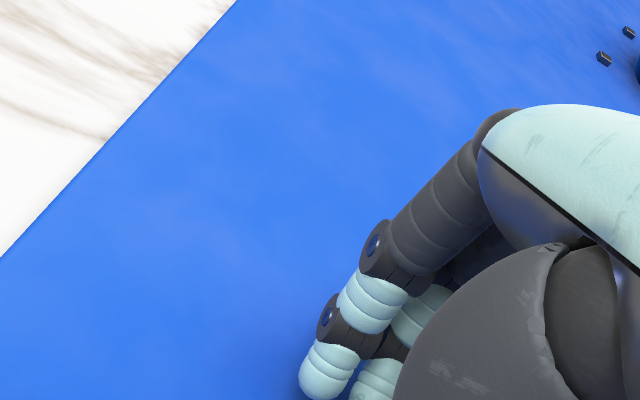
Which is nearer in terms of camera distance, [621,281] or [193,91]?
[621,281]

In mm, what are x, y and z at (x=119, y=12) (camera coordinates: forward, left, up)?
(269, 88, 82)

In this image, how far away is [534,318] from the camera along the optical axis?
0.243 feet

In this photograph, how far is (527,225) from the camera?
9.3cm

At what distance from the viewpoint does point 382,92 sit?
1.053ft

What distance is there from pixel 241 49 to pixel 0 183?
13.0 centimetres

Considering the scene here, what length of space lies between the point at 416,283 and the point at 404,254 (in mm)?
11

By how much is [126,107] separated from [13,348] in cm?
11.0

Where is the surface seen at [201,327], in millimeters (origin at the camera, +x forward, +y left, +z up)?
(182, 35, -38)

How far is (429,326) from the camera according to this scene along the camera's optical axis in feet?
0.294

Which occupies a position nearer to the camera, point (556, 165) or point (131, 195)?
point (556, 165)

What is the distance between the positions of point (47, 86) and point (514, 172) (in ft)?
0.600

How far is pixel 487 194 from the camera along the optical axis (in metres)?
0.108

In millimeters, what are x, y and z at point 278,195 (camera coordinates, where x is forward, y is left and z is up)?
(234, 16, 2)

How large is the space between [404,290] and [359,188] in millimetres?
107

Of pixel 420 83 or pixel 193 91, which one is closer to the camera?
pixel 193 91

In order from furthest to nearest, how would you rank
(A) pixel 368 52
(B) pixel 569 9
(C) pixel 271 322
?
(B) pixel 569 9 → (A) pixel 368 52 → (C) pixel 271 322

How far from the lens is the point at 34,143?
0.204 m

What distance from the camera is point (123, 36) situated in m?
0.261

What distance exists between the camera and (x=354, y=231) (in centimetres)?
24.2

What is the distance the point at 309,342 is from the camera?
19.8 cm

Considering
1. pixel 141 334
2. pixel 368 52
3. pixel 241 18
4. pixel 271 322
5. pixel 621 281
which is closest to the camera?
pixel 621 281

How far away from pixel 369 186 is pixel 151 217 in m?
0.102
